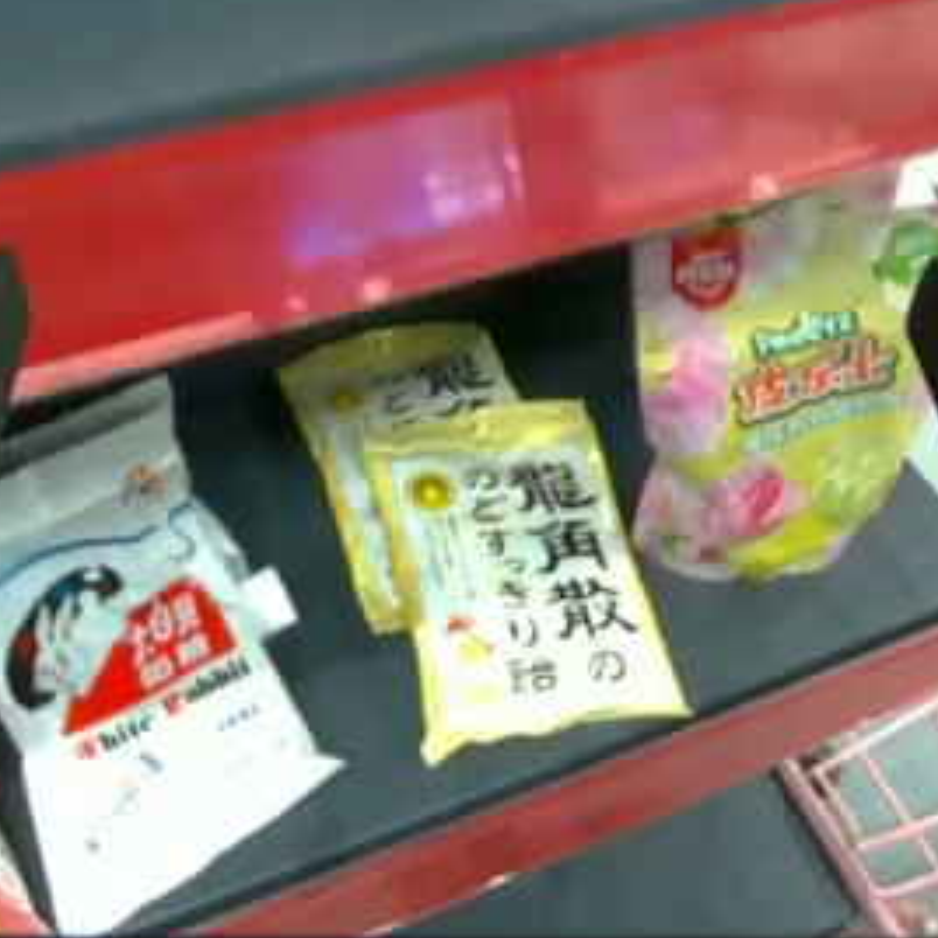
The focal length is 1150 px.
1. Point to a cream bag.
(540, 582)
